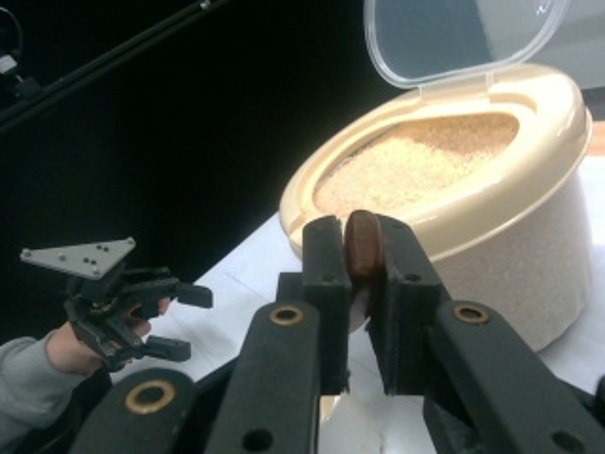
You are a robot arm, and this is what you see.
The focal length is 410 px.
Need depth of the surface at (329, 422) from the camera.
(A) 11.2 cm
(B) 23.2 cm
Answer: (B) 23.2 cm
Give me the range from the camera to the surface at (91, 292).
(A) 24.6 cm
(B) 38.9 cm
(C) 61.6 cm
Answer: (B) 38.9 cm
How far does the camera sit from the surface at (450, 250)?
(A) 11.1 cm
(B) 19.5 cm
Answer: (B) 19.5 cm
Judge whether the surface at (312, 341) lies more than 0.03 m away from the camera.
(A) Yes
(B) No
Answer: (A) Yes
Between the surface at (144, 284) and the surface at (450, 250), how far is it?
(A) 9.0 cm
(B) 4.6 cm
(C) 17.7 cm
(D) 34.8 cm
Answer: (D) 34.8 cm
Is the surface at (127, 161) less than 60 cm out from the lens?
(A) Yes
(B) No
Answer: (B) No
